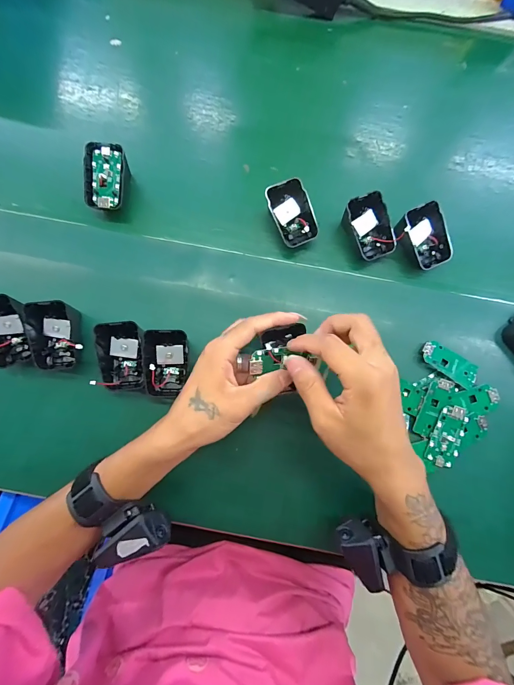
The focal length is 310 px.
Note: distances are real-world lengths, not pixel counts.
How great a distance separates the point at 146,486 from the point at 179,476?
0.057 meters

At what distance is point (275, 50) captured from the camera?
0.478 metres

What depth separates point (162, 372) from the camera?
0.325 m

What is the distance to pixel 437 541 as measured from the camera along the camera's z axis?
24.5cm

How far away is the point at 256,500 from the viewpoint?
342 mm

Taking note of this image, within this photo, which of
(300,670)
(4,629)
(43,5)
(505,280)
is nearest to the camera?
(4,629)

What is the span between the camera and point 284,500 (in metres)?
0.340

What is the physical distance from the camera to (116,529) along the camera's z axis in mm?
263

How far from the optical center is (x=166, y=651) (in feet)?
1.063

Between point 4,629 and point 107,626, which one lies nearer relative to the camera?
point 4,629

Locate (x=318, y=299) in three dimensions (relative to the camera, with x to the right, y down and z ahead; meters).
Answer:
(0.070, -0.049, 0.352)

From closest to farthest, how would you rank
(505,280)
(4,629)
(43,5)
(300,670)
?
(4,629) < (300,670) < (505,280) < (43,5)

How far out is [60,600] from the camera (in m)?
0.571

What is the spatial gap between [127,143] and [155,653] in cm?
59.9

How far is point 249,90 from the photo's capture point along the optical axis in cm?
50.5

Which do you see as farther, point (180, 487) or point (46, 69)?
point (46, 69)

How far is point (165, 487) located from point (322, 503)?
16.8 centimetres

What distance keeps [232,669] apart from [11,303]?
42.5 cm

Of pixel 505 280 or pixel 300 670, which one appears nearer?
pixel 300 670

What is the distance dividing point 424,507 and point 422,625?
11.6 cm

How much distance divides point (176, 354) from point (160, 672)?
0.314 metres

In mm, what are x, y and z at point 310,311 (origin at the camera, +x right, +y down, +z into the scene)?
(60, -35, 345)

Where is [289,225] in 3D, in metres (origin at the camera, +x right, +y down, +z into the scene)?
(0.037, -0.135, 0.357)
